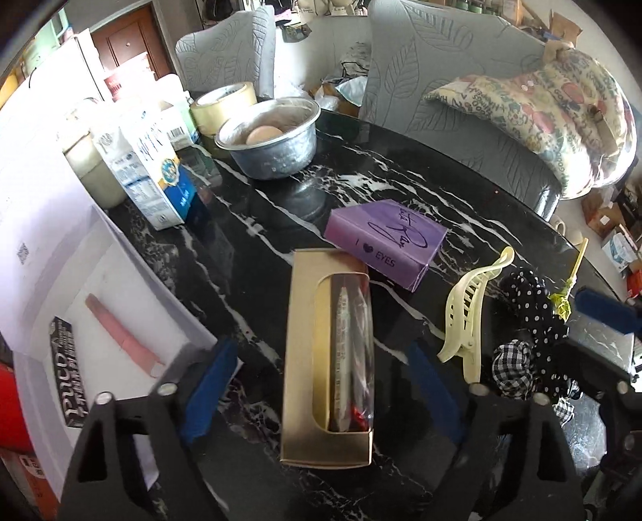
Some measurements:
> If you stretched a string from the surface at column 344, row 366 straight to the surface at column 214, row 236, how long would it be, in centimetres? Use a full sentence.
Going straight from the surface at column 344, row 366 to the surface at column 214, row 236 covers 15.7 centimeters.
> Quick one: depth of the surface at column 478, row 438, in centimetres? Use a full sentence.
The distance between the lens and the surface at column 478, row 438 is 4.6 centimeters.
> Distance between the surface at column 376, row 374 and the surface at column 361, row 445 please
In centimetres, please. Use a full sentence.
A straight line from the surface at column 376, row 374 to the surface at column 361, row 445 would be 5.8 centimeters long.
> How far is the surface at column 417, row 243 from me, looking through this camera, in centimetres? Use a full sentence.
Relative to the camera, the surface at column 417, row 243 sits at a depth of 10.9 centimeters.
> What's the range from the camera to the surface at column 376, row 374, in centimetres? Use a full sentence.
The surface at column 376, row 374 sits 13.2 centimeters from the camera.
